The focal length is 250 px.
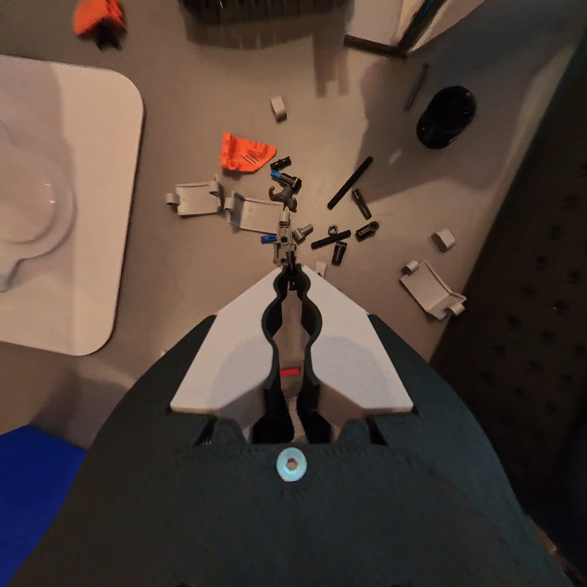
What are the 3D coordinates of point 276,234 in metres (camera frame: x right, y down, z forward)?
(-0.013, -0.046, 0.192)

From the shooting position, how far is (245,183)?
193 mm

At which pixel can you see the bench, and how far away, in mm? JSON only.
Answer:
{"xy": [190, 127], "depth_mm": 194}

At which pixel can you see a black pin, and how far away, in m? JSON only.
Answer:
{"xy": [290, 279], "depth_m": 0.126}

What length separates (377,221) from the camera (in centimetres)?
18.8

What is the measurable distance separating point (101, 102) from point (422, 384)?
0.286m

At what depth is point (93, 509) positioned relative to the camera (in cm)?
4.6

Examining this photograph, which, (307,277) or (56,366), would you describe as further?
(56,366)

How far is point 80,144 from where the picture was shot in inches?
7.72

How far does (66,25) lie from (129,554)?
0.336m

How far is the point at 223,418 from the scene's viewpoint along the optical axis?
0.061 meters

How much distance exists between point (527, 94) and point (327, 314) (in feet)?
0.761

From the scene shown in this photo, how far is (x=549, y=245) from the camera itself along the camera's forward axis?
6.38 inches

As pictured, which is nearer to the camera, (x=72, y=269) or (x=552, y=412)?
(x=552, y=412)

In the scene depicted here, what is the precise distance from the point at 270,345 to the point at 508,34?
0.276 meters

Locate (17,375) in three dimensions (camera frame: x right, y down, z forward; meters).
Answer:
(-0.236, 0.070, 0.210)

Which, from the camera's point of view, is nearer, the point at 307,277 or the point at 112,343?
the point at 307,277

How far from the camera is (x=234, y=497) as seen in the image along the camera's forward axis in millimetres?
45

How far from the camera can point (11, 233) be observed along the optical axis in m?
0.195
